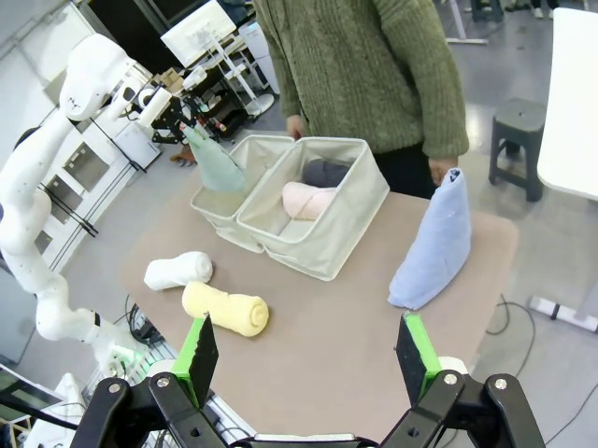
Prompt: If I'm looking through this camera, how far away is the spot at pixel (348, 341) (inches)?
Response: 23.9

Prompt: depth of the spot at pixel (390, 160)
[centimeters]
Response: 83.5

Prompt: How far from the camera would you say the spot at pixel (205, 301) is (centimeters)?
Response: 73.6

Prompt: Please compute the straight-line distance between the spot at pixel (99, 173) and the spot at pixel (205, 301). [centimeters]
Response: 400.2

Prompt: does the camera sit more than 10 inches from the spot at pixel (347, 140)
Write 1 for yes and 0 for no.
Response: 1

